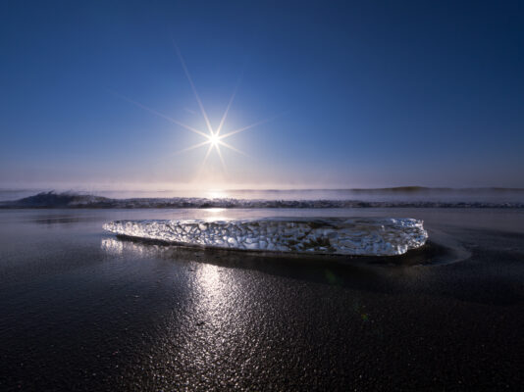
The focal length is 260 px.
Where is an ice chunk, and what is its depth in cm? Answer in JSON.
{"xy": [284, 235], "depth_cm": 58.1}
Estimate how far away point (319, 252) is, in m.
0.562
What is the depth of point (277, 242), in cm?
58.2
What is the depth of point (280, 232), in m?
0.584
